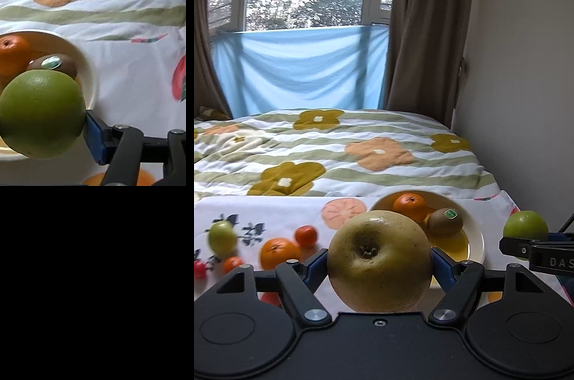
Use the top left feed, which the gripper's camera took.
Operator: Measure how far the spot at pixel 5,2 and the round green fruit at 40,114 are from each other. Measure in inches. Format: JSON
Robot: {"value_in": 29.8}
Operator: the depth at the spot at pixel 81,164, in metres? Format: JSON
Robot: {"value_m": 0.275}
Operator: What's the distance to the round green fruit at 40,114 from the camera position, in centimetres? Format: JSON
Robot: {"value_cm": 11.7}
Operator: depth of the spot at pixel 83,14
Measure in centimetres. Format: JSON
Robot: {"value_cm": 73.1}
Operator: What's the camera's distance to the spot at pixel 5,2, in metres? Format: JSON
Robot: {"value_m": 0.762}
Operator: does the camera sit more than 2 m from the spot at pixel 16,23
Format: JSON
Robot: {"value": false}
